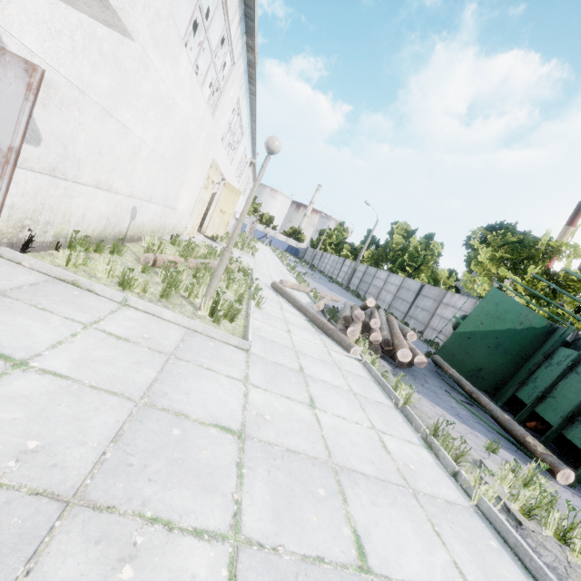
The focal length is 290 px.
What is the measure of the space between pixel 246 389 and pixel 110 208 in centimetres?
544

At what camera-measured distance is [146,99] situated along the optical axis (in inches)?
238

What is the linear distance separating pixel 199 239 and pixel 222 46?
9.03 m

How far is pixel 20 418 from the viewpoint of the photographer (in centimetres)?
200

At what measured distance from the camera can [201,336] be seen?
4.55 m

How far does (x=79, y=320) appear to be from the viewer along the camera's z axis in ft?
11.3

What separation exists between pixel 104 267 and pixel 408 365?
8.44m

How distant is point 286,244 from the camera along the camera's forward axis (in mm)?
65812

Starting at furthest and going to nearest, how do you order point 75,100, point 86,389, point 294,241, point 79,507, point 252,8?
point 294,241, point 252,8, point 75,100, point 86,389, point 79,507

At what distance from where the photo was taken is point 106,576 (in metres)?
1.44

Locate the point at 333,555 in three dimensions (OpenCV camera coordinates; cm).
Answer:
(31, 189, 208)

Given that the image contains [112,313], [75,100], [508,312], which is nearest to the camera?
[112,313]

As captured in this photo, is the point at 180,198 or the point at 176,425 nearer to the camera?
the point at 176,425

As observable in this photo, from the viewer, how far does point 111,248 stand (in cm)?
641

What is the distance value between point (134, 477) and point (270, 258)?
27.6 meters

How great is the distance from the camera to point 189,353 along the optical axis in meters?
3.88

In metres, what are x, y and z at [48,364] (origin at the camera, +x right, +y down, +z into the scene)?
(-2.16, 0.66, 2.59)

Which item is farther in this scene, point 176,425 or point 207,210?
point 207,210

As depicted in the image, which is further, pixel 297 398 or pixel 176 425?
pixel 297 398

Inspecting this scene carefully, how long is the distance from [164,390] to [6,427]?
47.3 inches

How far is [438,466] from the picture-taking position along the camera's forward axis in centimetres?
401

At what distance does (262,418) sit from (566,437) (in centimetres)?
794

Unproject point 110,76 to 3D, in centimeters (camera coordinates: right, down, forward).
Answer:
(-293, -348, 473)
